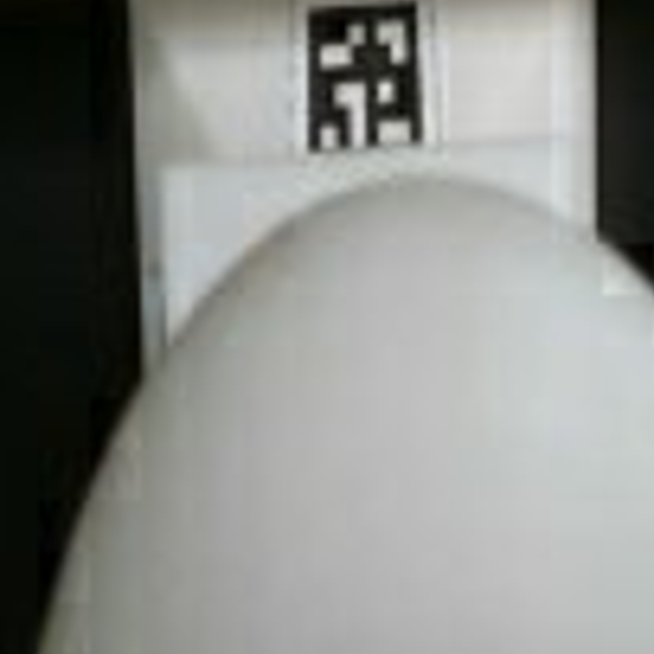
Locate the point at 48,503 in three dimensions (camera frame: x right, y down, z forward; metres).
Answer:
(-0.054, 0.019, 0.199)

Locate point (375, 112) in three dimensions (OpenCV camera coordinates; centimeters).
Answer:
(0.8, -2.0, 17.0)

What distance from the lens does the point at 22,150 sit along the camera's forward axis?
7.60 inches

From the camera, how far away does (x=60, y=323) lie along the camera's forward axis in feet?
0.642

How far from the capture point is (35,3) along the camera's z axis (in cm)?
19.0

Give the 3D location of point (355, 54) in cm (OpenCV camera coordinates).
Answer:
(0.5, -2.6, 17.0)

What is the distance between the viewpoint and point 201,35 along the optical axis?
0.567ft

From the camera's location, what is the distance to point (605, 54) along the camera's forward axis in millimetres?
186

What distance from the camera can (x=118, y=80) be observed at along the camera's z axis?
19.1 centimetres

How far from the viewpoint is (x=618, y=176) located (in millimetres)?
189

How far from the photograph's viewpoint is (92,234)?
19.4 centimetres

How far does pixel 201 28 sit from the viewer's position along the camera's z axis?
0.173m
